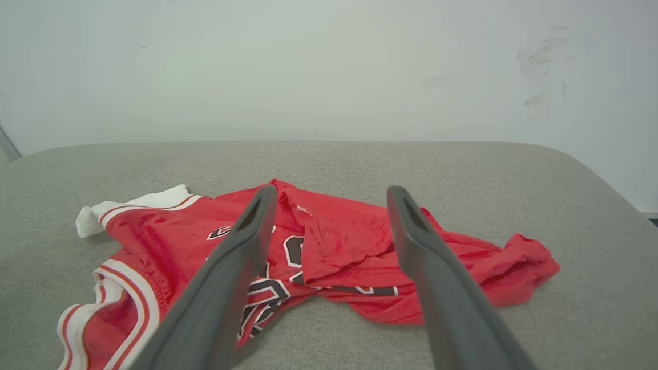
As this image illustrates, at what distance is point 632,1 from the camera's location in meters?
0.457

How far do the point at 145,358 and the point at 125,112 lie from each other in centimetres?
85.3

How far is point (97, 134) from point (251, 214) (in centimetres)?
92.8

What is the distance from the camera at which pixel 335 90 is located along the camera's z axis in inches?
24.33

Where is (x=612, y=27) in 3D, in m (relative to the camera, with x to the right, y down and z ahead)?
(0.534, -0.297, 0.485)

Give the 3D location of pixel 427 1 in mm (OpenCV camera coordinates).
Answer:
(183, -341, 503)

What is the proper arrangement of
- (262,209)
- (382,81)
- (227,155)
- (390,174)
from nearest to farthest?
(262,209) → (390,174) → (227,155) → (382,81)

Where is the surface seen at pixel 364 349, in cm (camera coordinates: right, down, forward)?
(2.7, 12.6, 21.6)

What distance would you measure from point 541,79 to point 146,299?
0.741 metres

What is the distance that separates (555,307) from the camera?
0.232m

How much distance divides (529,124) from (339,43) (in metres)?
0.458

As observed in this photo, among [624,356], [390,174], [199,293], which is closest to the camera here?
[199,293]

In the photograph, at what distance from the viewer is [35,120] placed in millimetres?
763

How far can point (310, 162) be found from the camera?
436 millimetres

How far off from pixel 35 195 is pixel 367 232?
1.640 ft

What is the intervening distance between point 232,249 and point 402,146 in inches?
17.16

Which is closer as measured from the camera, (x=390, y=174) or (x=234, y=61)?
(x=390, y=174)

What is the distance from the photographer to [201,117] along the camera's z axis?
69.4cm

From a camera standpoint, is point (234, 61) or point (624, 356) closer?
point (624, 356)

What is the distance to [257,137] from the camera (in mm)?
707

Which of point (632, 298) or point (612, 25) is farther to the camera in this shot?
point (612, 25)

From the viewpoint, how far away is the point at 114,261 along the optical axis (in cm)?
26.2

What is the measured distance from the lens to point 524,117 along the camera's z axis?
0.602m
